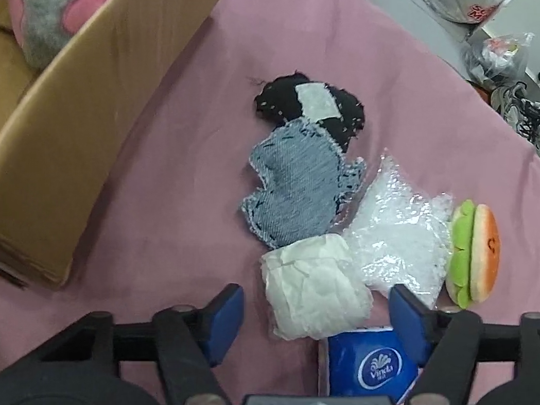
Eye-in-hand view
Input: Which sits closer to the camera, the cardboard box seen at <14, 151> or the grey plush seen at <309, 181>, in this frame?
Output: the cardboard box
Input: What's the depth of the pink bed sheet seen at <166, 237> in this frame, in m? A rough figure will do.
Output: 0.16 metres
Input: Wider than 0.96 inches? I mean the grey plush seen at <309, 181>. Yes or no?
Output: yes
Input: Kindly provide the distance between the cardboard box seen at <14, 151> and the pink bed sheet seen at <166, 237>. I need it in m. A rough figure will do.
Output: 0.10 metres
